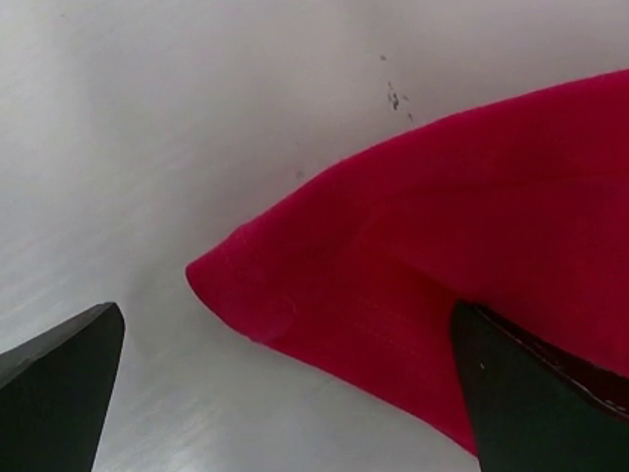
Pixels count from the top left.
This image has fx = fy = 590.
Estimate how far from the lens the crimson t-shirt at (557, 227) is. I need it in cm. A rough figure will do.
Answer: The crimson t-shirt at (557, 227) has a depth from the camera of 15 centimetres.
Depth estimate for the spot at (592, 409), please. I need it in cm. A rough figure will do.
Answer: The distance from the camera to the spot at (592, 409) is 8 centimetres.
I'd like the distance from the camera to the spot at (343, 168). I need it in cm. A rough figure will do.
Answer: Along the camera's viewing axis, the spot at (343, 168) is 14 centimetres out.
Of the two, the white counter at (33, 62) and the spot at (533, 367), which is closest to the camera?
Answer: Of the two, the white counter at (33, 62) and the spot at (533, 367), the one nearest the camera is the spot at (533, 367).
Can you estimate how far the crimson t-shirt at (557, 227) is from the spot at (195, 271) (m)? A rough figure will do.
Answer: distance from the spot at (195, 271) to the crimson t-shirt at (557, 227) is roughly 0.09 metres
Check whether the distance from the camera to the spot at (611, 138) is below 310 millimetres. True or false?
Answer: True
